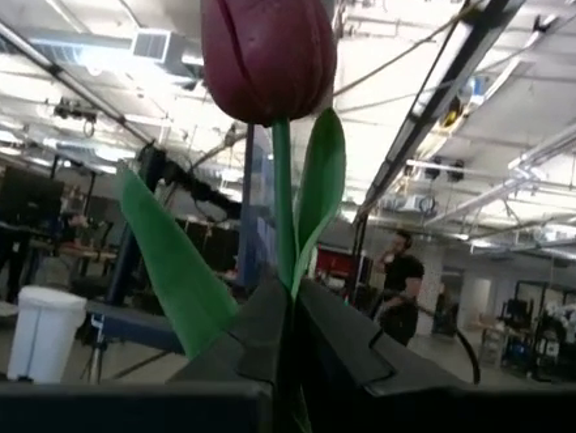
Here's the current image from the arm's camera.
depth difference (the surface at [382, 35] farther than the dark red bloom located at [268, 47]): 9.7 feet.
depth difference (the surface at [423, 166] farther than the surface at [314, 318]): 16.1 feet.
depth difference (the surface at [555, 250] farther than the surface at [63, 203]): 2.8 feet.
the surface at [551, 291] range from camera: 17.7 feet.
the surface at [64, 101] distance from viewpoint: 16.0 feet.
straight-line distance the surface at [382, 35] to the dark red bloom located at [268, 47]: 10.7 feet.
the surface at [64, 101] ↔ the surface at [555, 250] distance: 20.5 feet.
